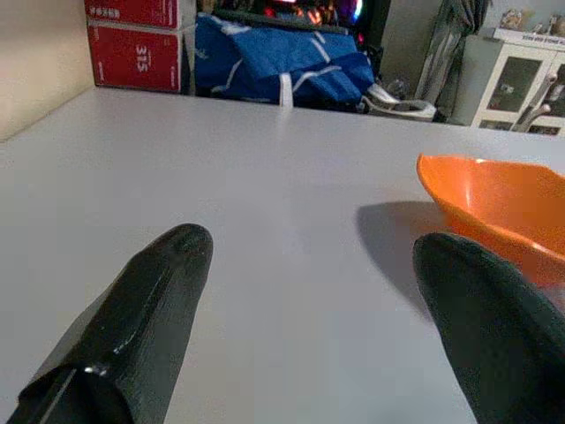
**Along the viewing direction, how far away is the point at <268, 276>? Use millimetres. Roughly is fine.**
247

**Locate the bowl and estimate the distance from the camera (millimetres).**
<494, 203>, 359mm

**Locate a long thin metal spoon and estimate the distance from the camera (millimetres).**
Not in view

